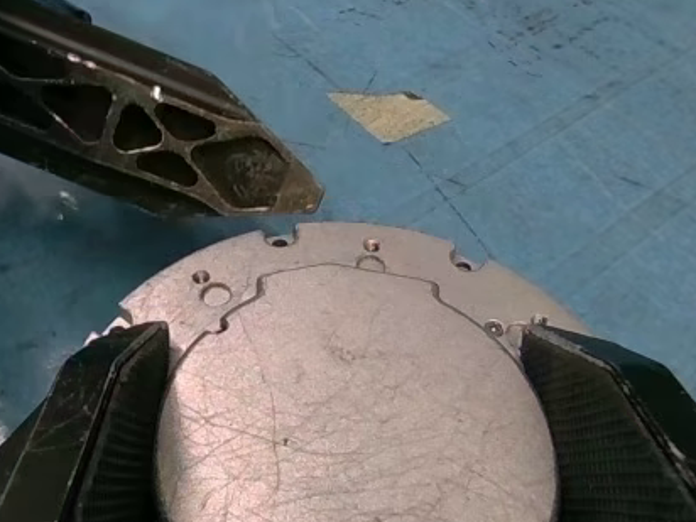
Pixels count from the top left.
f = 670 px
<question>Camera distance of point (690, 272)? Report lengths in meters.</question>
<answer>Roughly 0.179 m</answer>
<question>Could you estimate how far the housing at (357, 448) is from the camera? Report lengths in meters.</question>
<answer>Roughly 0.087 m</answer>
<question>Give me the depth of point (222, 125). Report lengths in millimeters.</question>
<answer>Roughly 114 mm</answer>
